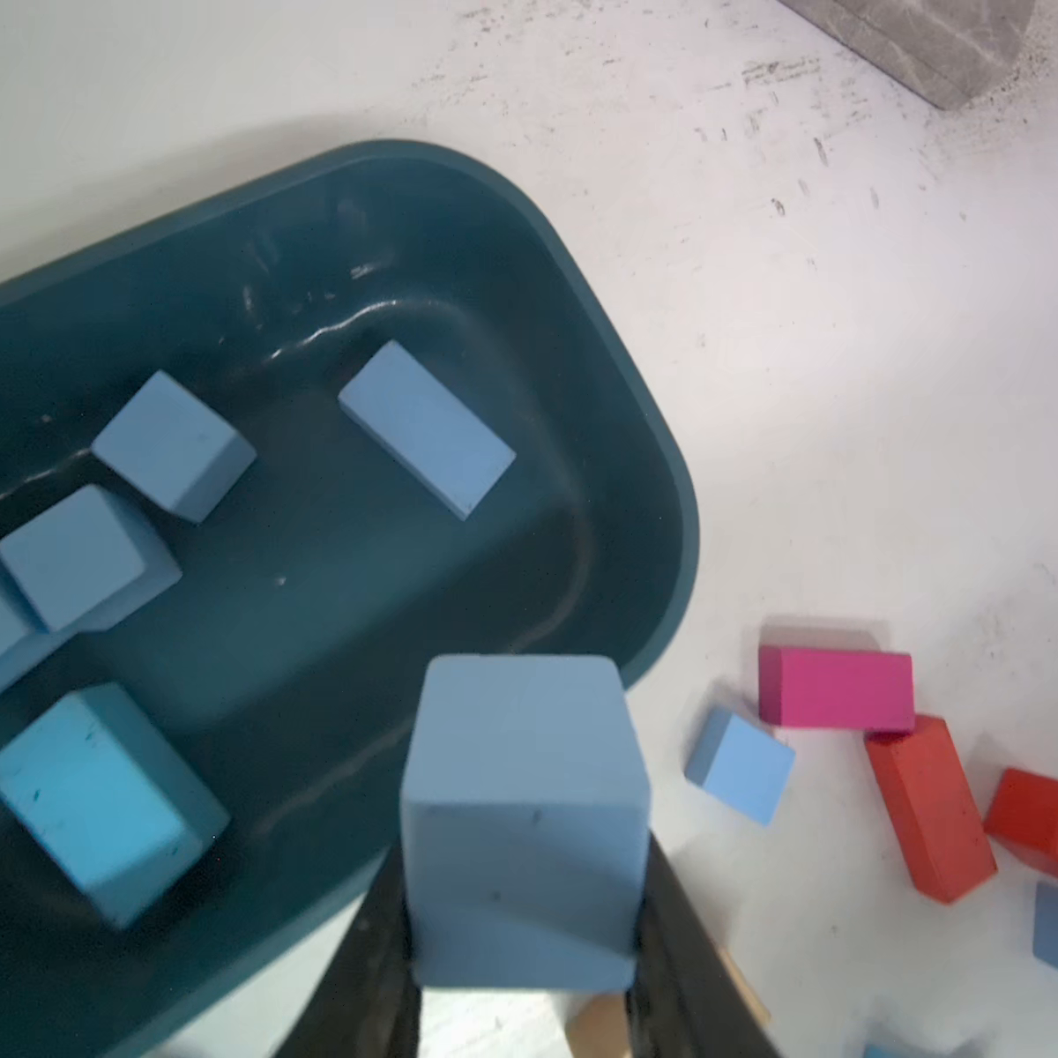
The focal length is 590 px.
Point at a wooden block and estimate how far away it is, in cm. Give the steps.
Location: (821, 689)
Endpoints: (759, 685), (912, 694)
Apparent size = √((912 − 759)² + (694 − 685)²) = 153 px
True size ≈ 6.2 cm
Distance = focal length × true size / apparent size = 590 × 6.2 / 153 = 23.9 cm
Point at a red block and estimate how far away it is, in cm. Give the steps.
Location: (915, 762)
Endpoints: (893, 824), (971, 796)
Apparent size = √((971 − 893)² + (824 − 796)²) = 83 px
True size ≈ 3.2 cm
Distance = focal length × true size / apparent size = 590 × 3.2 / 83 = 22.7 cm
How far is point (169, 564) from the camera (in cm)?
19.7
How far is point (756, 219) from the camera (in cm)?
27.1
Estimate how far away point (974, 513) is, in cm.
27.4
